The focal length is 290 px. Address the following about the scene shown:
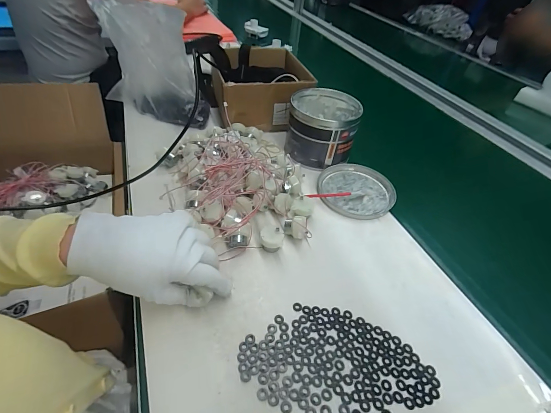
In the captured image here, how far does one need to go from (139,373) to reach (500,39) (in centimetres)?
147.5

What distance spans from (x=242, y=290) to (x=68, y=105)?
601mm

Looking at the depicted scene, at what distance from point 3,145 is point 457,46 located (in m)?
1.65

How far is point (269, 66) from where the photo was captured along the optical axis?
692 millimetres

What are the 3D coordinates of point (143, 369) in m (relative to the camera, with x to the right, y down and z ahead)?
(-0.121, 0.149, 0.264)

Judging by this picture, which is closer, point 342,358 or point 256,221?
point 342,358

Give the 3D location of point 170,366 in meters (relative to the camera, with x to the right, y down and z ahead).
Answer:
(-0.099, 0.151, 0.274)

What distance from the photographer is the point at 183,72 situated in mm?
595

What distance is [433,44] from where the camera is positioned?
1.41m

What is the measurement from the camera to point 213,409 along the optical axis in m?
0.26

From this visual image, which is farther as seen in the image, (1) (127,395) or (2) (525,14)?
(2) (525,14)

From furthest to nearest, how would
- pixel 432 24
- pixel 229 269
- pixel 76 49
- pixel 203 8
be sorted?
pixel 432 24, pixel 203 8, pixel 76 49, pixel 229 269

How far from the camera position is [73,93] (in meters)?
0.64

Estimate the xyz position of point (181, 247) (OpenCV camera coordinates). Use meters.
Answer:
(-0.095, 0.041, 0.291)

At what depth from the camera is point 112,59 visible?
3.867 ft

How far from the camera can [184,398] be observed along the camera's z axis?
0.852 feet

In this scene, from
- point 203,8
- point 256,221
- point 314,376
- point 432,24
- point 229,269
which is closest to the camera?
point 314,376

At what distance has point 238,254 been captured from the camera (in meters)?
0.39

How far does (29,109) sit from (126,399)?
2.054 ft

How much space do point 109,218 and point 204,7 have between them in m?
1.17

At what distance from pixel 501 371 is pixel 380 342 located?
0.13 metres

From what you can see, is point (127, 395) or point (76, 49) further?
point (76, 49)

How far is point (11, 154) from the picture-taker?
61.5 centimetres
